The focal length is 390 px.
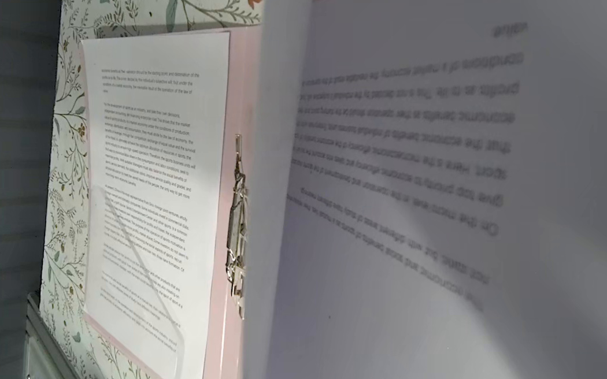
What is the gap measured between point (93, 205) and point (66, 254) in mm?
115

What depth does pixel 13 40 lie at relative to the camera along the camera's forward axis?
0.459 meters

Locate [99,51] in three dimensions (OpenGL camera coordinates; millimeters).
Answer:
(-212, 134, -375)

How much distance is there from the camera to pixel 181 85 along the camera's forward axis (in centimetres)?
31.2

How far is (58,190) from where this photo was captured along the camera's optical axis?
48.6 cm

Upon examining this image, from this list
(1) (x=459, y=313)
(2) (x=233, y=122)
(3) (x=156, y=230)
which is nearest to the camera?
(1) (x=459, y=313)

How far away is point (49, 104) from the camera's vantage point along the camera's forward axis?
1.711ft

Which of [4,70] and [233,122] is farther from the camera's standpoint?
[4,70]

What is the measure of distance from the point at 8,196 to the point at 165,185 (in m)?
0.357

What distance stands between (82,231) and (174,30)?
277 mm

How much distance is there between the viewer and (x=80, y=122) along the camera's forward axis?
0.438 m

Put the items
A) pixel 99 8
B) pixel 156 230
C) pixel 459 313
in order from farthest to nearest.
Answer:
pixel 99 8, pixel 156 230, pixel 459 313

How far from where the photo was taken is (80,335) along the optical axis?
475 millimetres

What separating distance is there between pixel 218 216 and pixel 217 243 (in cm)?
2.1

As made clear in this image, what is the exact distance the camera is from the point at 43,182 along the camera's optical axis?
0.551 m

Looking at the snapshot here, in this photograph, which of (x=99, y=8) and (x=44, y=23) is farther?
(x=44, y=23)

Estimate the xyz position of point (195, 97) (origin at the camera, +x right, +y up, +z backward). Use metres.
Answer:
(-0.089, 0.069, -0.305)

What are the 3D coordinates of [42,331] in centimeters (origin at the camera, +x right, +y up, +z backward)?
(-41.8, -21.3, -56.1)

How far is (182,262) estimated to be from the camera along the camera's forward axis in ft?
1.094

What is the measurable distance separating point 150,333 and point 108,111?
218 mm

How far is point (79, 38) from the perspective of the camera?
1.389ft

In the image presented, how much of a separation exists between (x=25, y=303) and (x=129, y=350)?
0.344 metres
